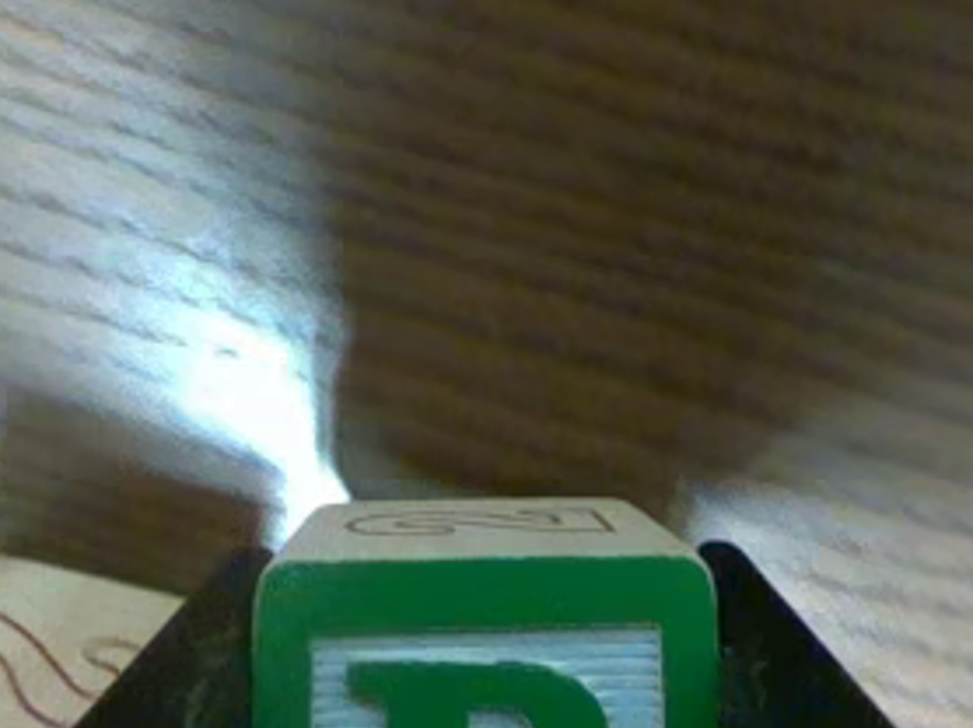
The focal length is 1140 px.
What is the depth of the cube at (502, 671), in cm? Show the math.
Real span ≈ 3.0 cm
Endpoints: (257, 671), (715, 671)
Span in pixels = 715 − 257 = 458 px
Depth = focal length × real span / span in pixels = 1140 × 3.0 / 458 = 7.5 cm
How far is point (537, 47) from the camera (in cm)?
9.5
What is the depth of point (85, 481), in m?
0.111
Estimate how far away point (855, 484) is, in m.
0.104
